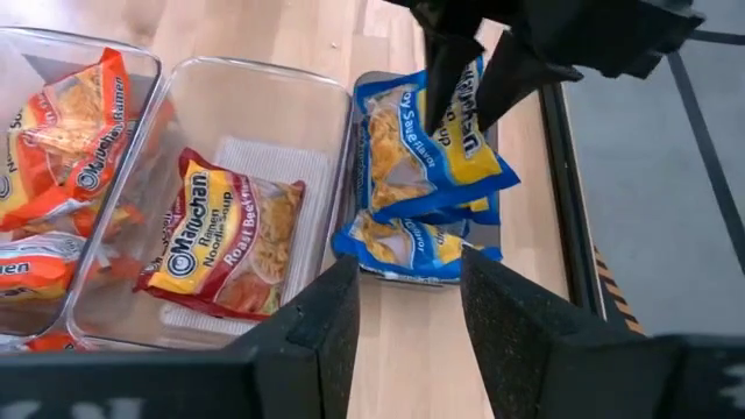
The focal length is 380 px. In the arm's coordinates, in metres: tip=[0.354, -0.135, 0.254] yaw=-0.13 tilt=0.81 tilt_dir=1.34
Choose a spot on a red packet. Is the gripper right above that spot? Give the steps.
Red packet: pixel (239, 238)
Going straight down, the gripper lands at: (352, 352)
Offset right in the image ≈ -0.101 m
Offset up in the image ≈ 0.086 m
Image right, in the arm's axes = (cos(yaw), sin(yaw)) = (cos(-0.13), sin(-0.13)) = (0.992, -0.130)
Image up, in the arm's axes = (-sin(yaw), cos(yaw)) = (0.130, 0.992)
Move = offset right * image right + offset up * image up = -0.101 * (0.992, -0.130) + 0.086 * (0.130, 0.992) = (-0.089, 0.098) m
New position = tip + move = (0.354, -0.135) + (-0.089, 0.098) = (0.265, -0.037) m
Distance to move = sqrt((-0.089)^2 + 0.098^2) = 0.132 m
Lined up (within 0.02 m)? 0.132 >= 0.02, so no
